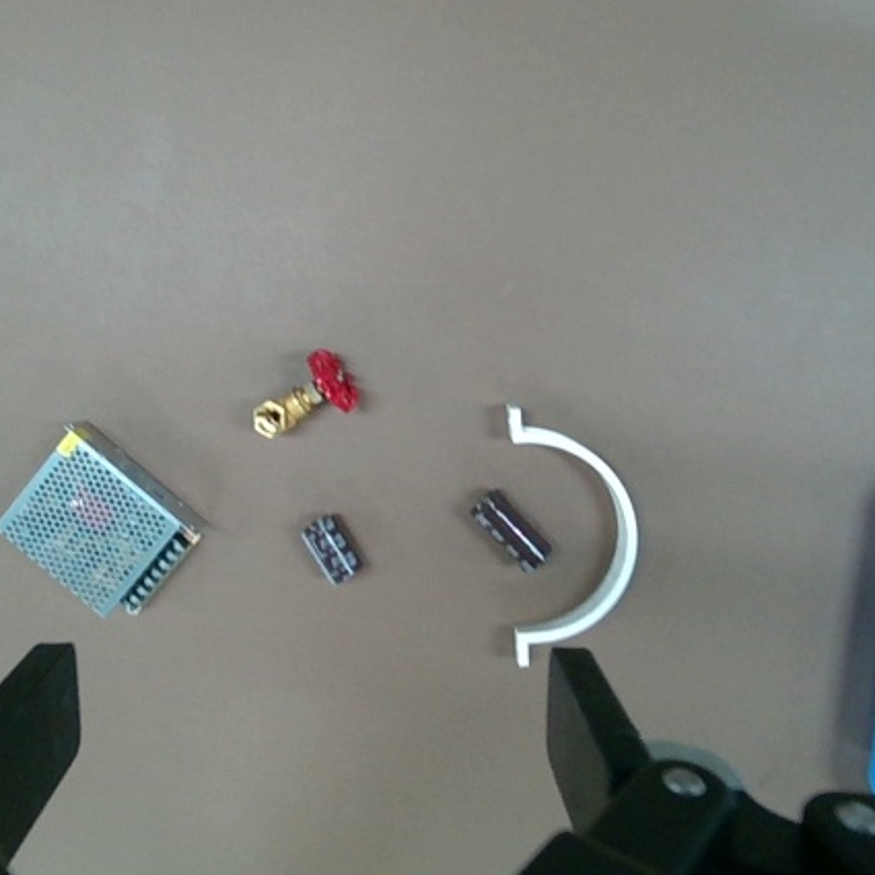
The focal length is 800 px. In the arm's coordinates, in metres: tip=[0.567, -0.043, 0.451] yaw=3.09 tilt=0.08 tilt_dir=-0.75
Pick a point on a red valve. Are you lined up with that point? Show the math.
Red valve: at (336, 386)
Where the gripper would land: (386, 446)
Error right in the image ≈ -0.034 m
Error up in the image ≈ 0.049 m
Image right, in the arm's axes = (cos(yaw), sin(yaw)) = (cos(3.09), sin(3.09)) = (-0.999, 0.052)
Image up, in the arm's axes = (-sin(yaw), cos(yaw)) = (-0.052, -0.999)
Move = error right × image right + error up × image up = -0.034 × (-0.999, 0.052) + 0.049 × (-0.052, -0.999) = (0.031, -0.051) m
Target = tip + move = (0.567, -0.043) + (0.031, -0.051) = (0.598, -0.094) m
Distance to move = √(0.031² + (-0.051)²) = 0.060 m
Lined up (within 0.02 m)? 0.060 ≥ 0.02, so no
